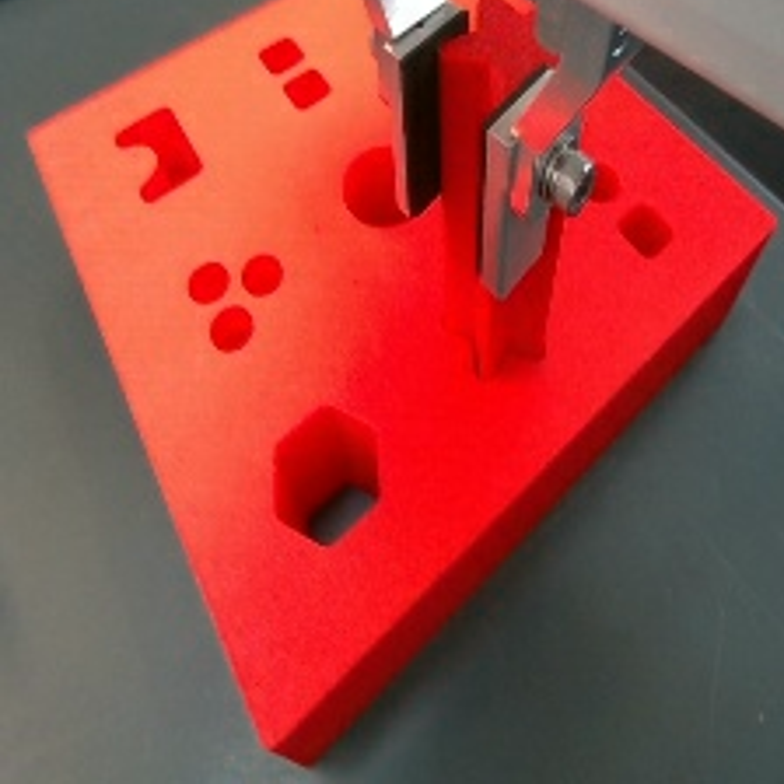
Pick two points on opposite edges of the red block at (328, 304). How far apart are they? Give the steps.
True size ≈ 23.9 cm
Opposite edges: (102, 95), (547, 506)
Size in the image = √((547 - 102)² + (506 - 95)²) = 606 px
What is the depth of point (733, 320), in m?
0.258
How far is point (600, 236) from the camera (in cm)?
21.4
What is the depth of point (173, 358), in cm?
18.8
